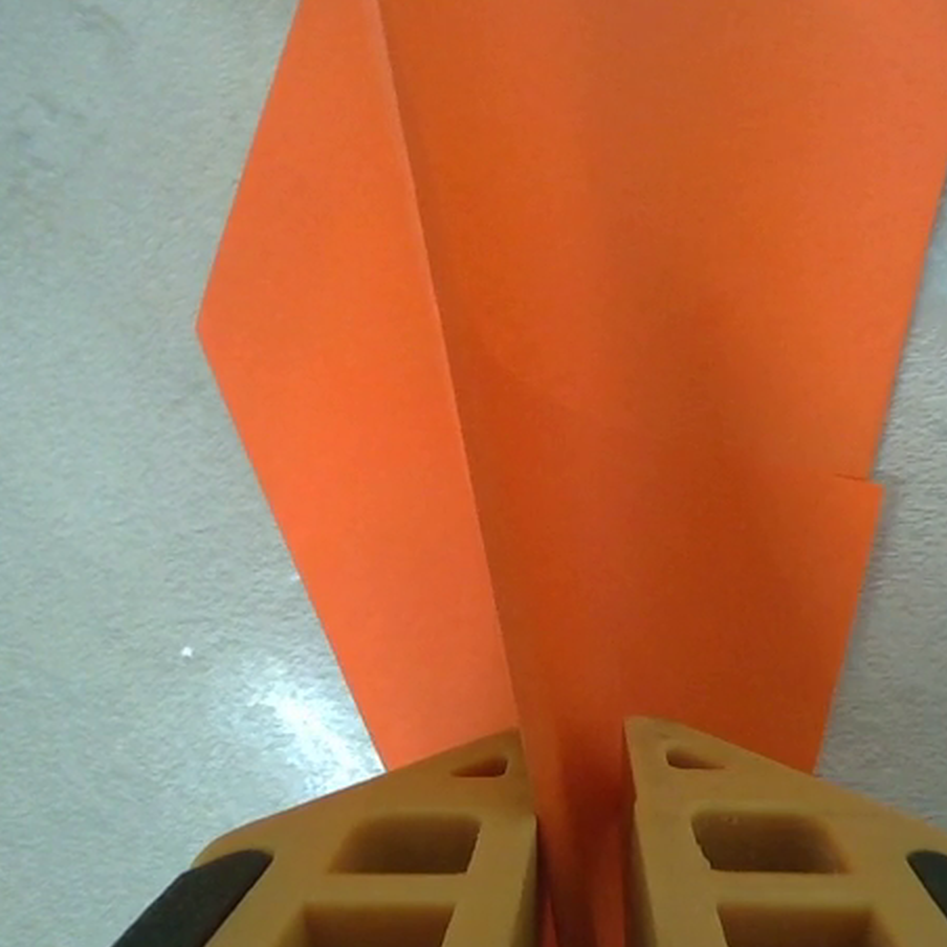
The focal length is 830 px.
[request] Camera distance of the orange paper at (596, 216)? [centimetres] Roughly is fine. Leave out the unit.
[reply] 11
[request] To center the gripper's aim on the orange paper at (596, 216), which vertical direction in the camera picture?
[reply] up
